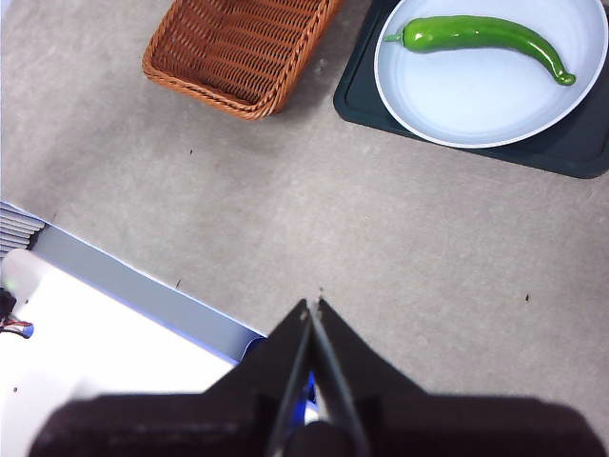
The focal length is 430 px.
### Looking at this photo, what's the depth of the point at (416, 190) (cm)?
41.3 centimeters

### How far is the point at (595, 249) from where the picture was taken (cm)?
35.2 centimeters

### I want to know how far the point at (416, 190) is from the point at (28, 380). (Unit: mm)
495 millimeters

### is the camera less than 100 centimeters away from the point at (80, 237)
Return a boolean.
True

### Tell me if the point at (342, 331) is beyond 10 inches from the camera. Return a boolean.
False

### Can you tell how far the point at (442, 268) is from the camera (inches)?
15.3 inches

